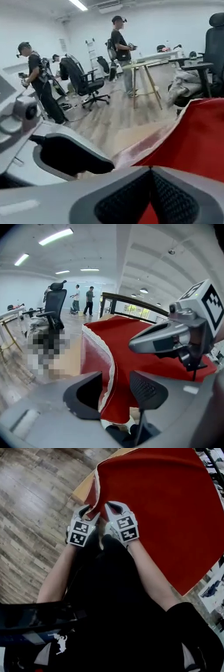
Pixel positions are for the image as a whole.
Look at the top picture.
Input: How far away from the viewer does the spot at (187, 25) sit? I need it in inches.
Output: 165.0 in.
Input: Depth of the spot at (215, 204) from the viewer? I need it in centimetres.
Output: 5.0 cm.
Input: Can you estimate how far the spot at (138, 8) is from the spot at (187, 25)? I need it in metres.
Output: 2.327 m.
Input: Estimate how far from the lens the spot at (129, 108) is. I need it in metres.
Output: 2.326 m.
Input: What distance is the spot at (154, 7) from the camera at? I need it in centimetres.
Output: 429.4 cm.
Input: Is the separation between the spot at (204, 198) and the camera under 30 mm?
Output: No.
